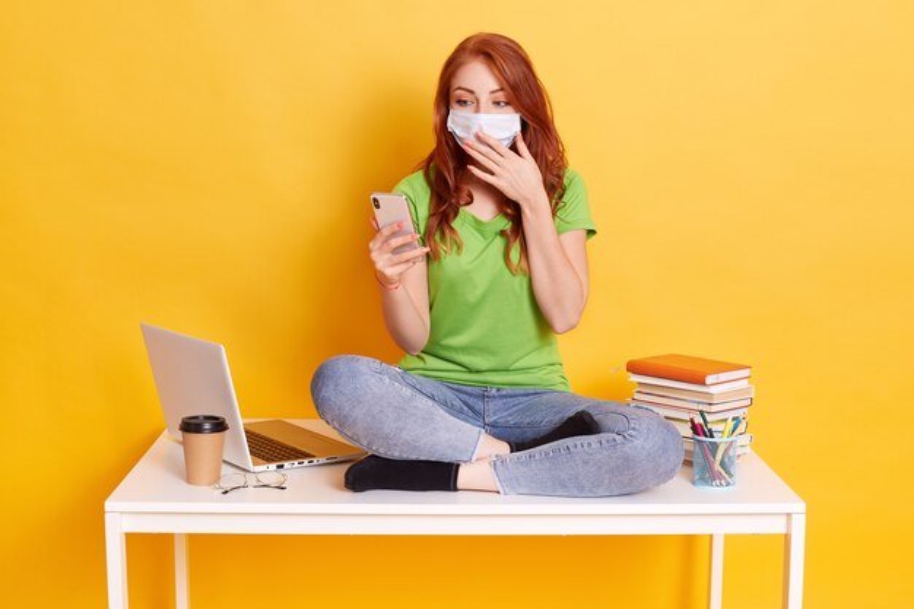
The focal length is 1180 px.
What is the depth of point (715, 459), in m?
2.03
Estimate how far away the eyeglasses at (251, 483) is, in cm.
203.5
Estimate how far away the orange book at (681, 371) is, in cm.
223.2
